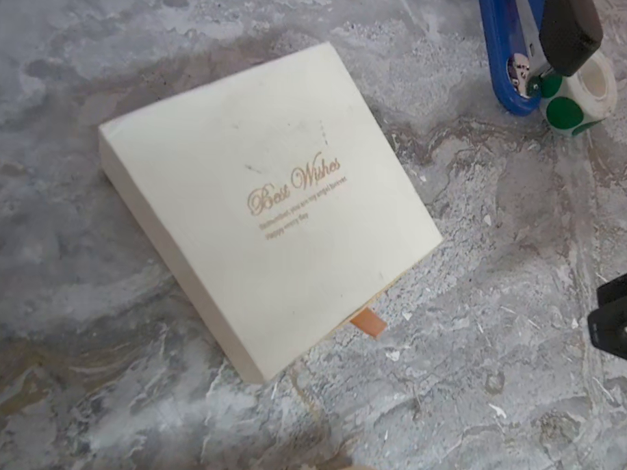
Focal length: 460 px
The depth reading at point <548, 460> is 23 cm.
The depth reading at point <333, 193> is 18 cm.
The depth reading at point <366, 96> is 24 cm.
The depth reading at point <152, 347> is 18 cm.
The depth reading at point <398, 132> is 24 cm.
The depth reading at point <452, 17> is 27 cm.
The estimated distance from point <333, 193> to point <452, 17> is 16 cm.
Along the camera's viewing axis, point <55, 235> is 18 cm out.
